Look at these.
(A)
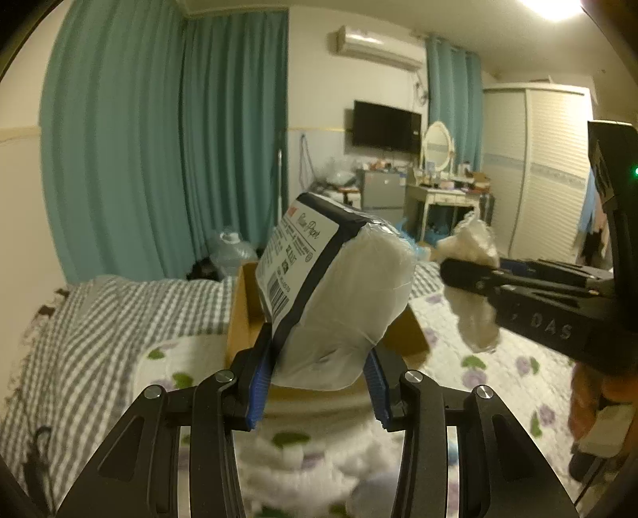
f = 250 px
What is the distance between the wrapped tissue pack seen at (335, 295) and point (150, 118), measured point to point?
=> 1.642 meters.
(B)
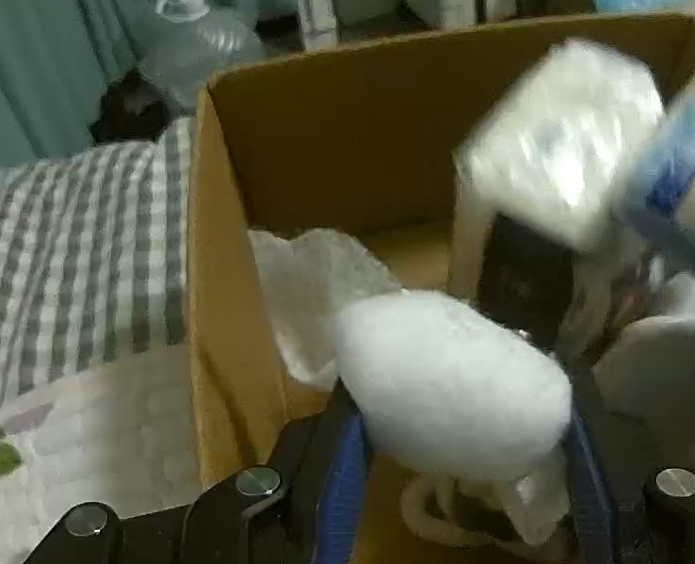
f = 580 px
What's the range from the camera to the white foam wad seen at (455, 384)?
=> 0.098 meters.
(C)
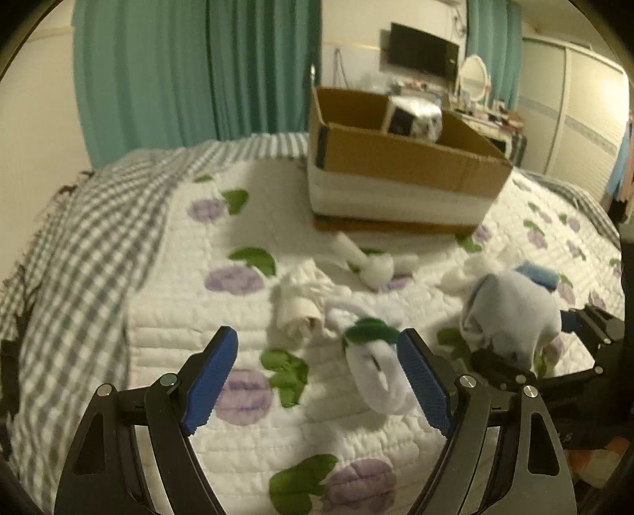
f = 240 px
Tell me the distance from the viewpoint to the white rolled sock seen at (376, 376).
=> 0.122 meters.
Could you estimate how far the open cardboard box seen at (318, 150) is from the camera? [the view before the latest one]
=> 0.232 meters.
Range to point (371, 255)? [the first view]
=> 0.086 meters.
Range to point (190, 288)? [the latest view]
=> 0.180 meters.
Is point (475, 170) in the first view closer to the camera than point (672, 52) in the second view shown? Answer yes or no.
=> No.
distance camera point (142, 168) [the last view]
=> 0.329 meters.
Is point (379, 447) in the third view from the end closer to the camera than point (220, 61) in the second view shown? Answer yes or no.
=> Yes.
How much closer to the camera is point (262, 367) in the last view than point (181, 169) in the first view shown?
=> 1.558 meters.
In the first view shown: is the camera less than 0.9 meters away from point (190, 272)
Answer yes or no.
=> No.
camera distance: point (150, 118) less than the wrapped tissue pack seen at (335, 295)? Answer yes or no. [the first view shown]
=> No.
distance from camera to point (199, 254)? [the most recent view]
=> 0.212 meters.
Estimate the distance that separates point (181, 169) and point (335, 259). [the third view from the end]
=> 2.131 meters.
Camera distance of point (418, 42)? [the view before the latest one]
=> 0.200 meters.
